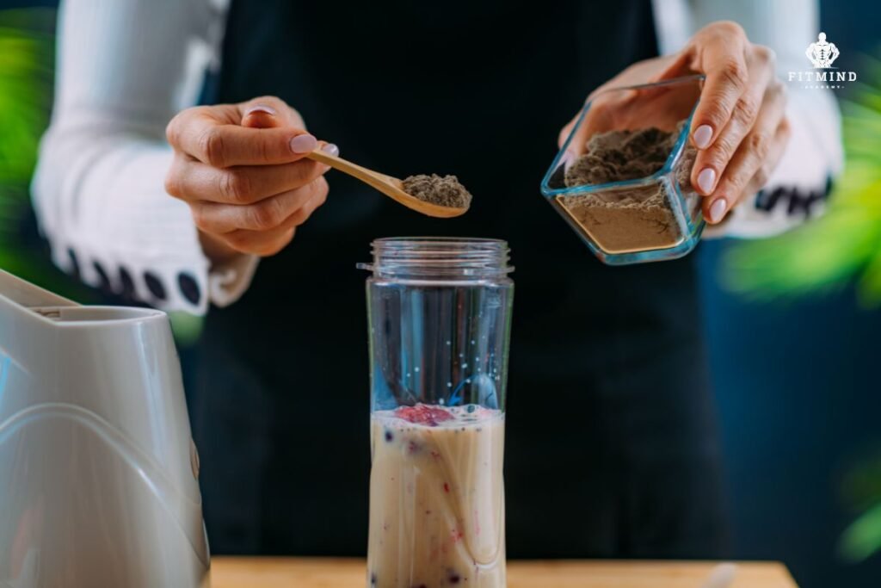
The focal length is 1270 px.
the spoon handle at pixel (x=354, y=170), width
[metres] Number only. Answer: 0.007
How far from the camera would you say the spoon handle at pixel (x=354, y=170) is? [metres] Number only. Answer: 0.645
